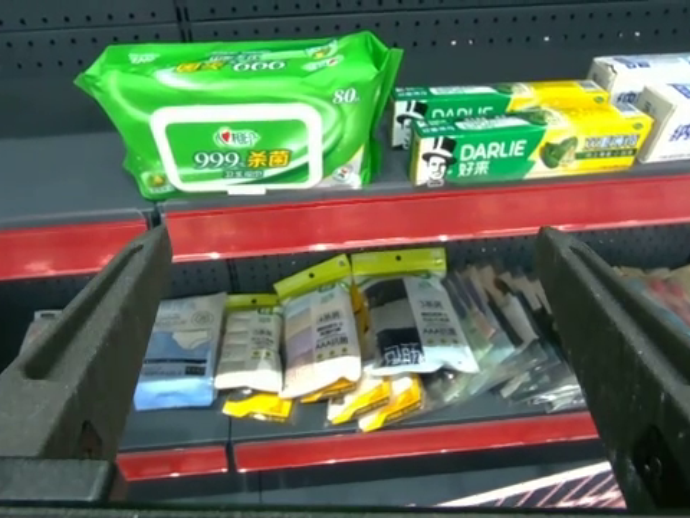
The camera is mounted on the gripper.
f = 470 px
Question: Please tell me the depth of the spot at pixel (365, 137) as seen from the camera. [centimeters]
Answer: 34.9 centimeters

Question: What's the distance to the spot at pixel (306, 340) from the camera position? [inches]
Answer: 28.6 inches

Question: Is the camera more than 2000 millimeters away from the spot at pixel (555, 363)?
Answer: Nope

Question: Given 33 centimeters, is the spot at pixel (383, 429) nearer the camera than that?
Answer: Nope

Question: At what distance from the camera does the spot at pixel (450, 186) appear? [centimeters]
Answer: 40.1 centimeters

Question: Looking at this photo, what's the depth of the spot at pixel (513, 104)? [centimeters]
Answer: 42.7 centimeters

